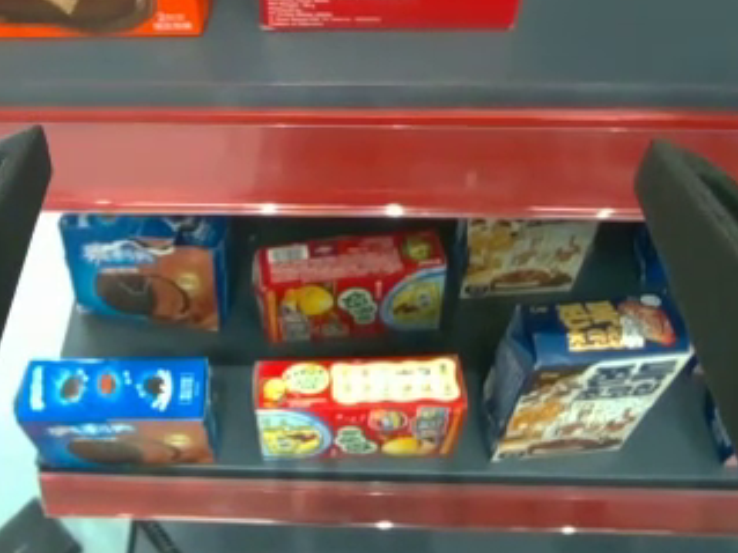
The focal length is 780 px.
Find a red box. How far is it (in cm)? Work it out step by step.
Location: (341, 406)
Edges: (258, 410), (466, 405)
Size in pixels = √((466 - 258)² + (410 - 405)²) = 208 px
Physical size ≈ 14.0 cm
Distance = focal length × physical size / size in pixels = 780 × 14.0 / 208 = 52.5 cm
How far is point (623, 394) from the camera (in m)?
0.502
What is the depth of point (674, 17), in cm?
29.3
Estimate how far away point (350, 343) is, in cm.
64.9
